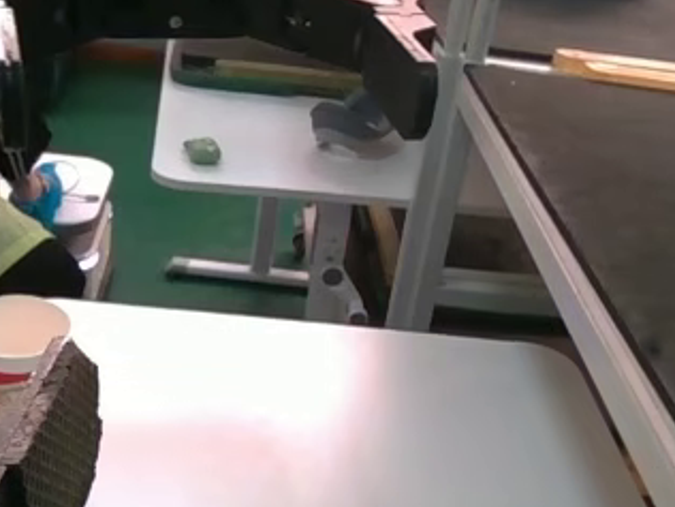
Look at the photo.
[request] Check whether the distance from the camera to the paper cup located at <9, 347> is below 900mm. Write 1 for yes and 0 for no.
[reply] 1
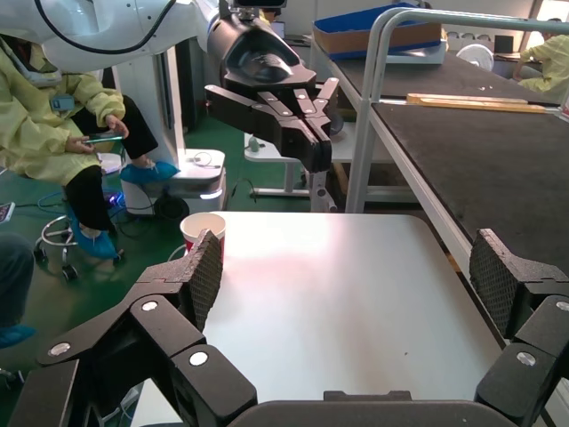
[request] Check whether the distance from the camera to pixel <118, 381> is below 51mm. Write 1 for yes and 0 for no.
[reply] 0
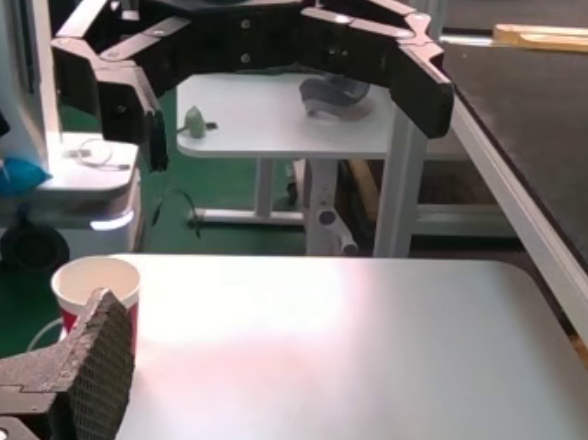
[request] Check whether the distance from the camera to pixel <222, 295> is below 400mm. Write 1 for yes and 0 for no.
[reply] 0
